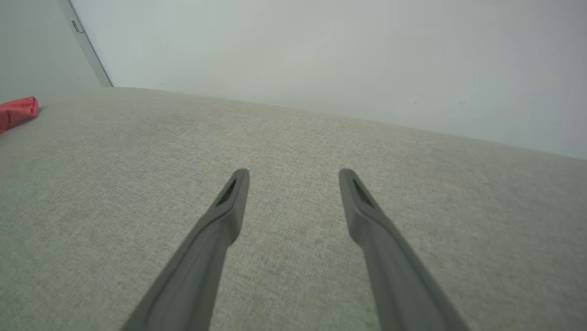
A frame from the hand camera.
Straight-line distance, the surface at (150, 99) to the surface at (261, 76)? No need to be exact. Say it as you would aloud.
two hundred thirty-three millimetres

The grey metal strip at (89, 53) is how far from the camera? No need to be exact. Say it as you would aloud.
six hundred eighty-six millimetres

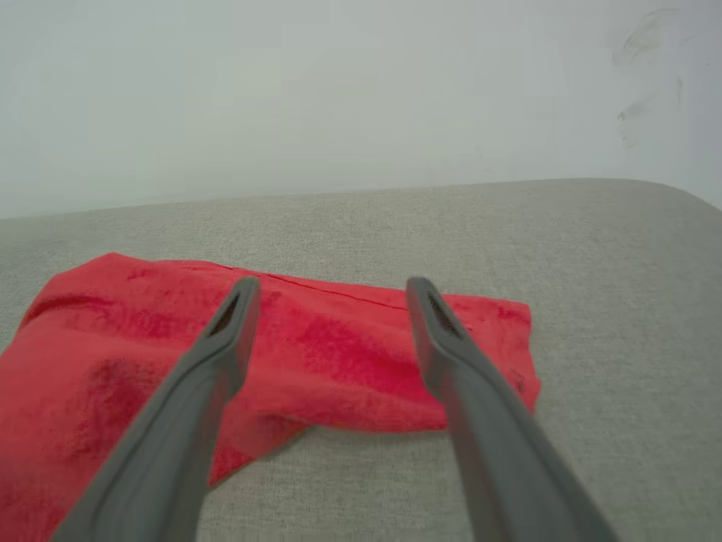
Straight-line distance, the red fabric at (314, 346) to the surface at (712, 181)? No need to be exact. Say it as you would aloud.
six hundred ninety-eight millimetres

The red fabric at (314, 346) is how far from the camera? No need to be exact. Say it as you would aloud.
two hundred one millimetres

